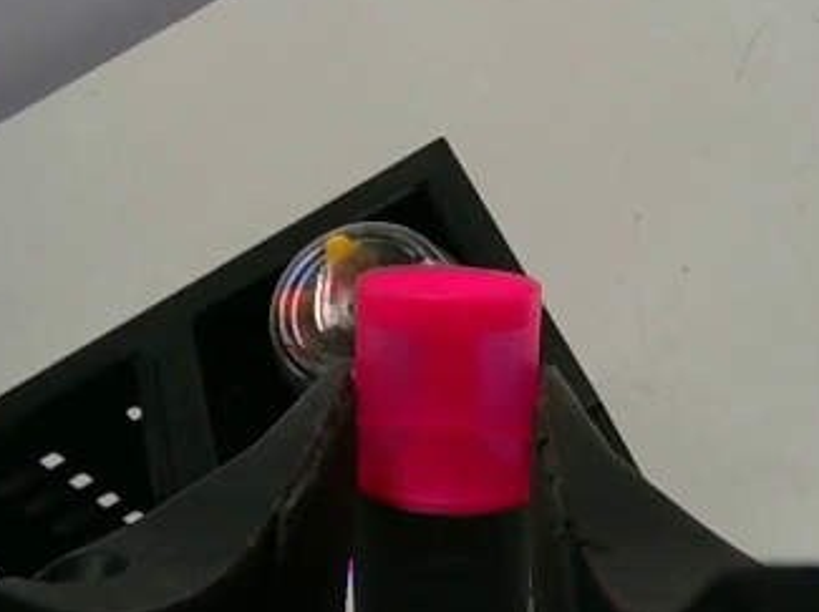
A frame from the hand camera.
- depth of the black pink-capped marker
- 12.8 cm
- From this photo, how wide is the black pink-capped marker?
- 2.5 cm
